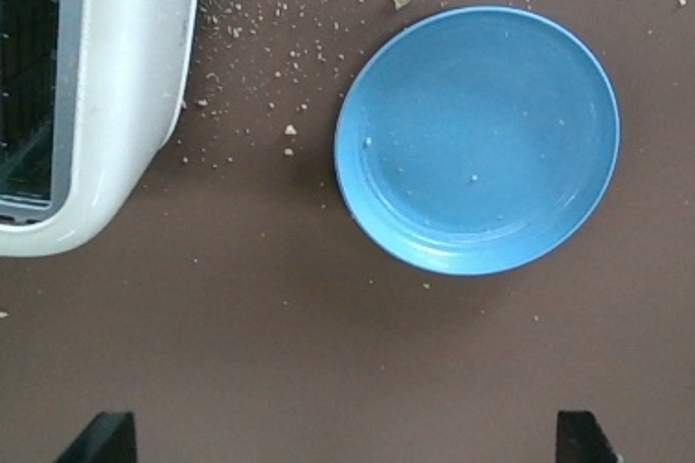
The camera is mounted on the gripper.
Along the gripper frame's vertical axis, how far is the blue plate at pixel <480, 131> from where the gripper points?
2.0 in up

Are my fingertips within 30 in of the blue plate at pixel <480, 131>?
Yes

